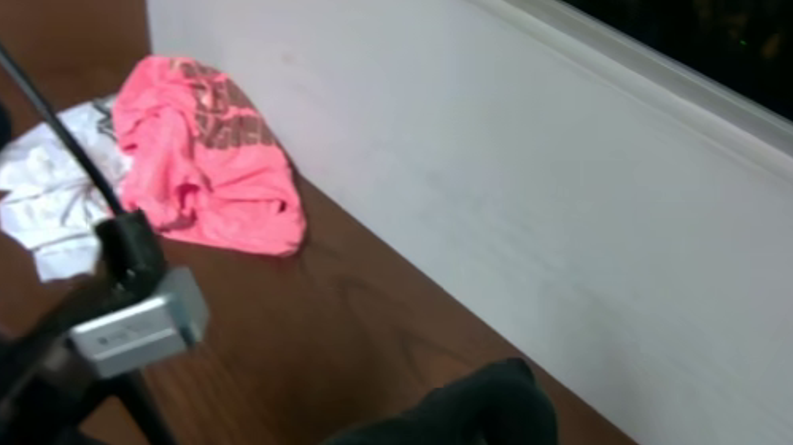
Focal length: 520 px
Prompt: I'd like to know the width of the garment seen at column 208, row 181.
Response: The garment seen at column 208, row 181: about 23.6cm.

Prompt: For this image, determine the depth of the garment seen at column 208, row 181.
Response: It's 70.5cm away.

